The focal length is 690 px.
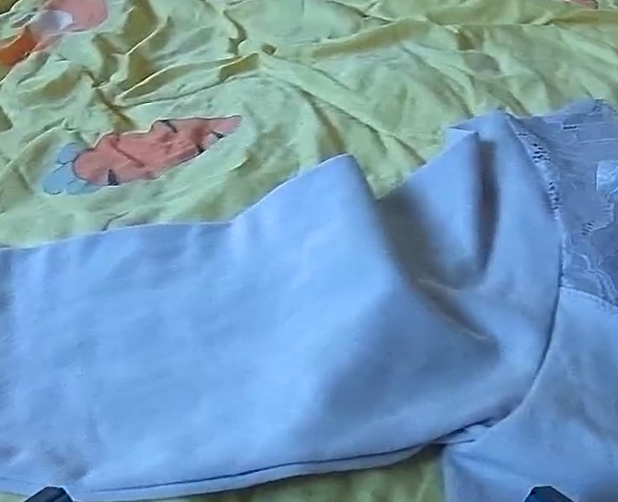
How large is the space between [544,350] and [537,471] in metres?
0.05

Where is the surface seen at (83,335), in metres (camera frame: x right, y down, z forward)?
(-0.076, 0.027, 0.223)

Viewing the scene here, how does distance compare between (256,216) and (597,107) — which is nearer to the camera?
(256,216)

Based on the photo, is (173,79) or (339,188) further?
(173,79)

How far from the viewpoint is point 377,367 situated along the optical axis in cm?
19.1

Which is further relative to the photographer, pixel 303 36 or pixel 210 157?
pixel 303 36

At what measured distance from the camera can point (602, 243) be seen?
0.24 metres

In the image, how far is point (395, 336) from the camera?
0.648 ft

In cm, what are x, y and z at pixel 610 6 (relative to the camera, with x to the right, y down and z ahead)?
(22.8, -19.2, 47.0)

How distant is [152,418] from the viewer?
7.59 inches

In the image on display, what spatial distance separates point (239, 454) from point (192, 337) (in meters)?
0.05

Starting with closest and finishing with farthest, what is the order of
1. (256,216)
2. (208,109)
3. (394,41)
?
(256,216) < (208,109) < (394,41)

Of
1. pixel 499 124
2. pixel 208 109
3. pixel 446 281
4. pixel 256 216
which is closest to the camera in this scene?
pixel 446 281

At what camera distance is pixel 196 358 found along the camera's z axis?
0.21 metres

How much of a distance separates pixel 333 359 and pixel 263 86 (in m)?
0.20

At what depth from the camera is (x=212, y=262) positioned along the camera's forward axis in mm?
247

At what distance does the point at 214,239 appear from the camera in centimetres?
25.8

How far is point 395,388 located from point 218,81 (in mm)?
236

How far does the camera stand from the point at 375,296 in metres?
0.21

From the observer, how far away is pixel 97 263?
252mm

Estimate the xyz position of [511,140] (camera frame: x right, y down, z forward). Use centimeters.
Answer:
(8.6, -4.9, 28.4)

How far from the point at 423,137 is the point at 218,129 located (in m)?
0.10

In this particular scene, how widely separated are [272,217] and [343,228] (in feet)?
0.11
